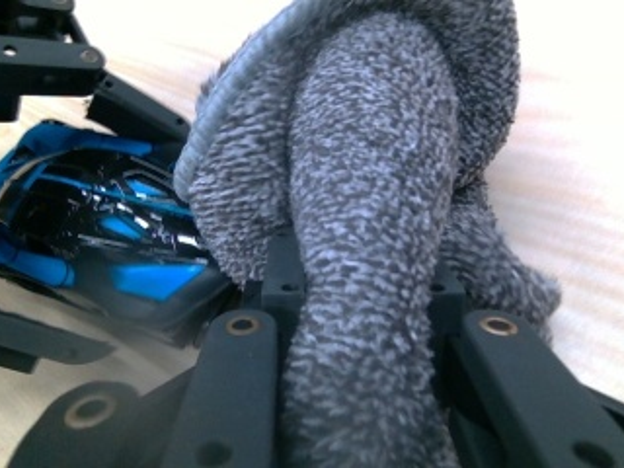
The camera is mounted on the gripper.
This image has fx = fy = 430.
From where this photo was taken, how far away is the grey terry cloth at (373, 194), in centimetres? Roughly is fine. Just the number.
7
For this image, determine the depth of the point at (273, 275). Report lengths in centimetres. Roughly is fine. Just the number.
8
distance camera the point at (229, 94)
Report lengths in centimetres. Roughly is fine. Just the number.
9
